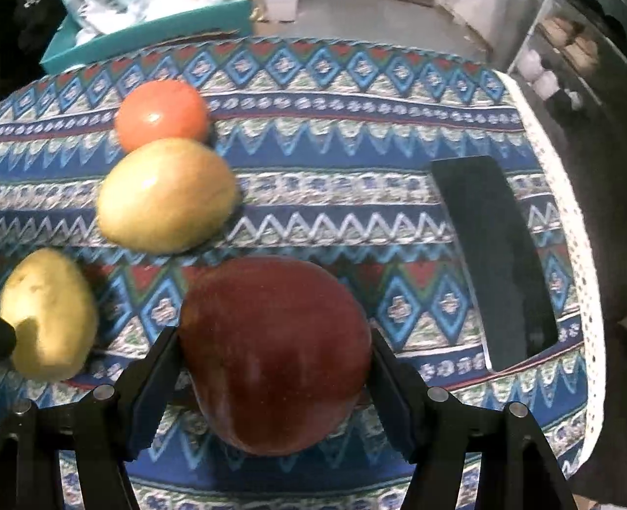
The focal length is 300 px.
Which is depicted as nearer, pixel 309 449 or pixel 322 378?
pixel 322 378

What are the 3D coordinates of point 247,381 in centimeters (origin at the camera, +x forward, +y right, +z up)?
(7.5, -1.7, -3.4)

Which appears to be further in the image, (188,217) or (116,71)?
(116,71)

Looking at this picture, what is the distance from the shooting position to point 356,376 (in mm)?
89

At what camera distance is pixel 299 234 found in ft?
0.636

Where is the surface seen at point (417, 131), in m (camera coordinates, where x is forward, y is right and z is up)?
(0.232, 0.091, 0.103)

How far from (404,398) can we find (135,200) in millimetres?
135

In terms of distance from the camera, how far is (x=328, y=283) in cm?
9.7

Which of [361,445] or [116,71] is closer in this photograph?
[361,445]

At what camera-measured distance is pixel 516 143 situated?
0.226 metres

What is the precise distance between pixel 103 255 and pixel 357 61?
0.863ft

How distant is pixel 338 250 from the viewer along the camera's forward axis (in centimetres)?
19.3

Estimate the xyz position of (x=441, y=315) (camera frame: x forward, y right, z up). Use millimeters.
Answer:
(181, 84, -38)

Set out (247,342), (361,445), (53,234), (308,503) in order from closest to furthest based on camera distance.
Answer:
(247,342), (308,503), (361,445), (53,234)

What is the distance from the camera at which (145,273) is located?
0.172m

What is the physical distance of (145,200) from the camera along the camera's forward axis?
0.124 m

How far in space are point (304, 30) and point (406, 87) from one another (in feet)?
2.969

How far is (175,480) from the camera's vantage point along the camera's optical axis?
113 millimetres

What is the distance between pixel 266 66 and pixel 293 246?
0.537 feet

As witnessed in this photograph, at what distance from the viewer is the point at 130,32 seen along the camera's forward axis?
287mm

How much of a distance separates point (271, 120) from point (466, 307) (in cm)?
19.8

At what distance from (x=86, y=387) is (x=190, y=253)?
0.369 ft

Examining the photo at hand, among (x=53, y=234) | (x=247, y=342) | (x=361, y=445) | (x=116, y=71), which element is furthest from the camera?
(x=116, y=71)
